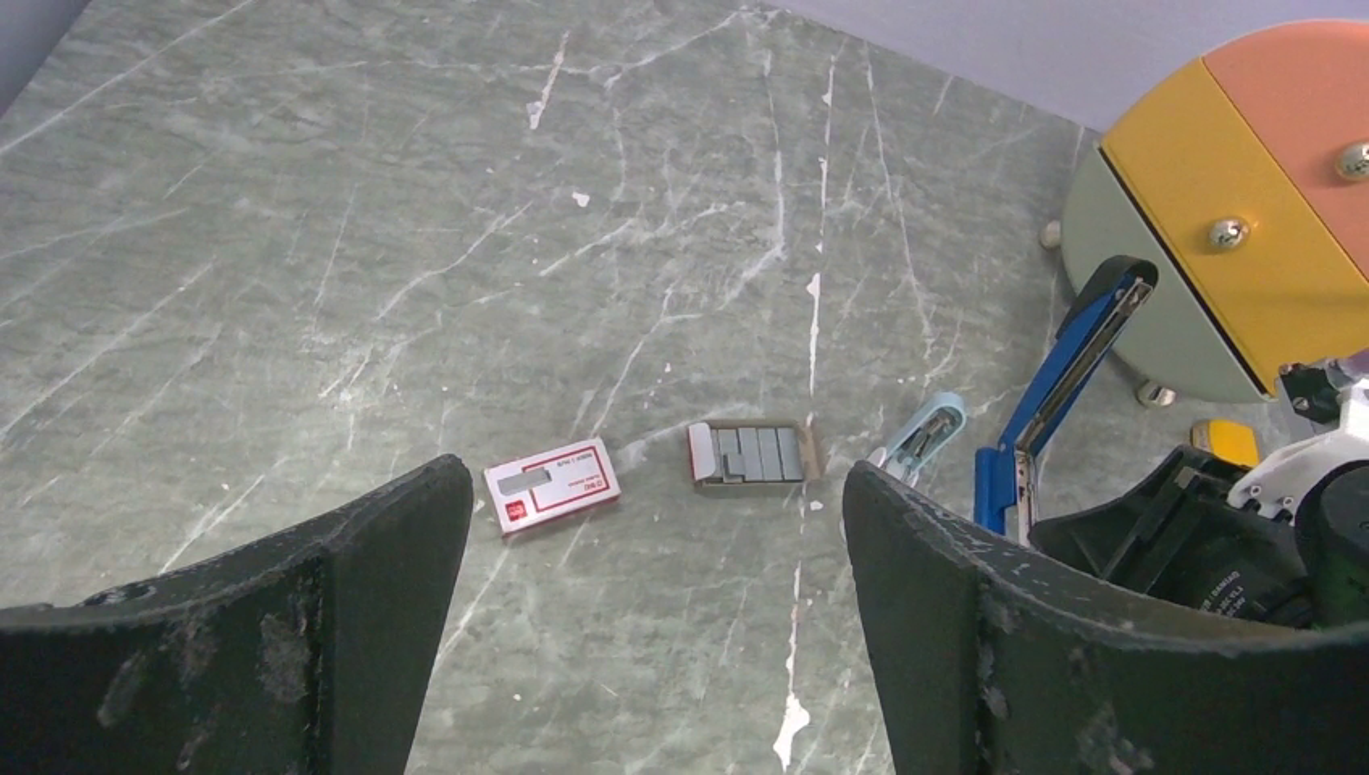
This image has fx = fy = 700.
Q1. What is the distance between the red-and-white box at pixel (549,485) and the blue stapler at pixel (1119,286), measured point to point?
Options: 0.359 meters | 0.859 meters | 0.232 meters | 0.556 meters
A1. 0.359 meters

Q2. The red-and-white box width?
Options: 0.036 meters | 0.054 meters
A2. 0.036 meters

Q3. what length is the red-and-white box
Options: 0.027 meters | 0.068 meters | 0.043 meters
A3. 0.068 meters

